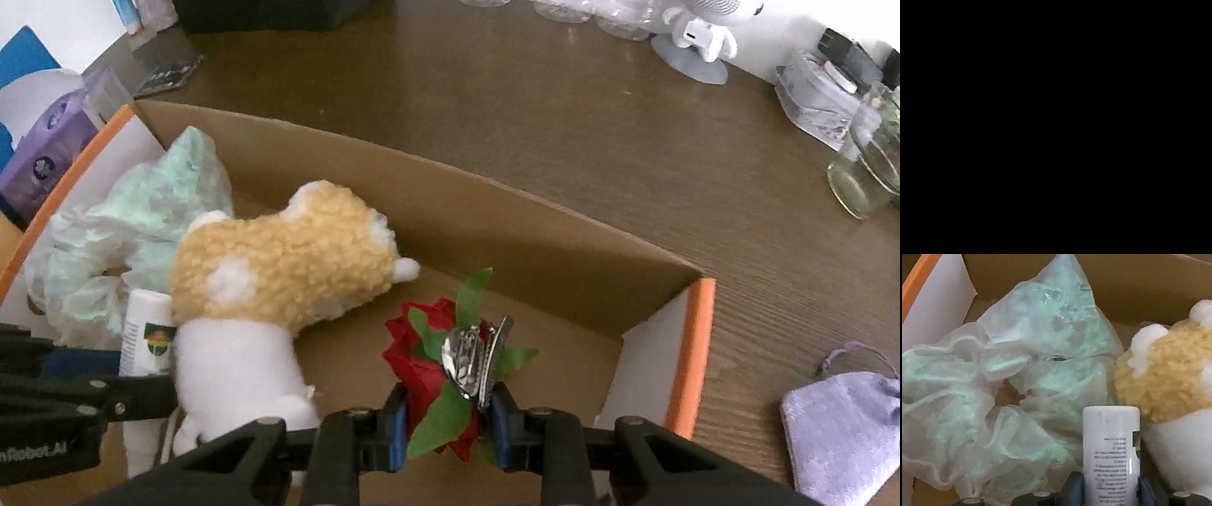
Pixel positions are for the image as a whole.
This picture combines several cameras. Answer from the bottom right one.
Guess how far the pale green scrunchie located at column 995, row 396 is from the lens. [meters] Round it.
It's 0.16 meters away.

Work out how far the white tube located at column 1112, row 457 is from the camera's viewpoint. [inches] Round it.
5 inches or so.

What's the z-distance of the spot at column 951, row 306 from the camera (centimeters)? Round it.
20 centimeters or so.

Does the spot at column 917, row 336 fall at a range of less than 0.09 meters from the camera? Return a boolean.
False

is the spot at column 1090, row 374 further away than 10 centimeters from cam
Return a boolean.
True

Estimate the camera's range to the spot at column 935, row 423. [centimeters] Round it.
The depth is 13 centimeters.

